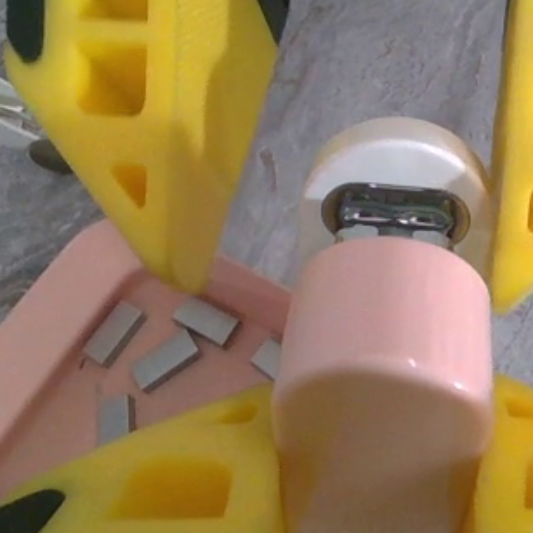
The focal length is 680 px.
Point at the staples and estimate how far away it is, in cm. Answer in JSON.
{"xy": [172, 346], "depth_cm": 26.8}
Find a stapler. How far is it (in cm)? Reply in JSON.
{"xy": [382, 382], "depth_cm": 6.0}
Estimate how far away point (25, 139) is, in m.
0.308
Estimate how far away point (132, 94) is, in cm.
10.2
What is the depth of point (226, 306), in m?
0.277
